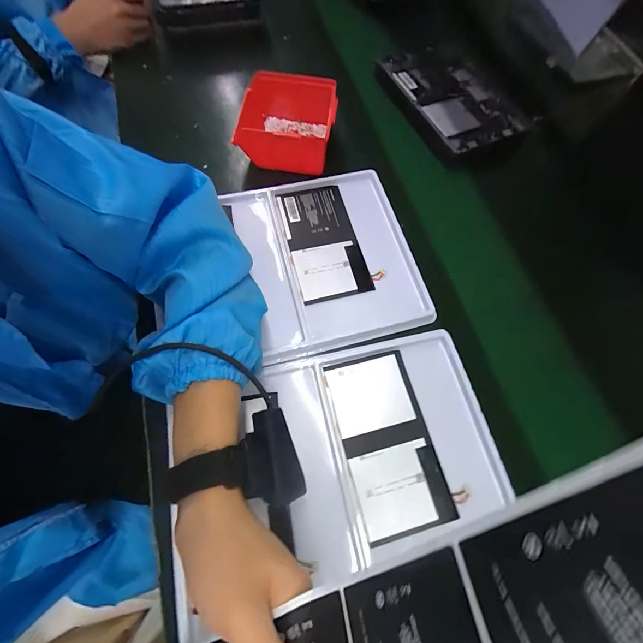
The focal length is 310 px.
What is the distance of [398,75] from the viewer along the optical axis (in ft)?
1.771

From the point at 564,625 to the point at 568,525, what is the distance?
0.087 feet

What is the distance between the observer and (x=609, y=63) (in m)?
0.786

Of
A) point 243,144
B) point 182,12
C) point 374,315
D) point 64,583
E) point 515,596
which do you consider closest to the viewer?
point 515,596

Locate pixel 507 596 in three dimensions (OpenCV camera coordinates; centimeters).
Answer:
(6.1, 9.1, 10.1)

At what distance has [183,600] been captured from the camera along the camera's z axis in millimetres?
264

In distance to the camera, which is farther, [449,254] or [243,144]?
[449,254]

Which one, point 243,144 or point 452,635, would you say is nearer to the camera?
point 452,635

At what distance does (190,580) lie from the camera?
17.5 cm

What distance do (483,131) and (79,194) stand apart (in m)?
0.556

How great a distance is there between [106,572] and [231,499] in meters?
0.259

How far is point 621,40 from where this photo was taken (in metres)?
0.755

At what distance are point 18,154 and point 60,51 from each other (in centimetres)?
53.0

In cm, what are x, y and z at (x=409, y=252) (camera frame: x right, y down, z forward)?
(11.3, -8.8, 39.2)

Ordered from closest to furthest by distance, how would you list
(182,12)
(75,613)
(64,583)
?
(64,583), (182,12), (75,613)

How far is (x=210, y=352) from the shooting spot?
0.245 metres

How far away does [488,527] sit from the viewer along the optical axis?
0.114 meters

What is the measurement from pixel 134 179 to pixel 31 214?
0.078 metres

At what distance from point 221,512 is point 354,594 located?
0.297 feet

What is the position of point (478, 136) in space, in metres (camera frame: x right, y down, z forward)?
(0.251, -0.296, 0.489)

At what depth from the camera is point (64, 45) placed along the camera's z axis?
49.6 centimetres

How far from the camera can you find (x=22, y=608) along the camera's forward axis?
0.685 ft
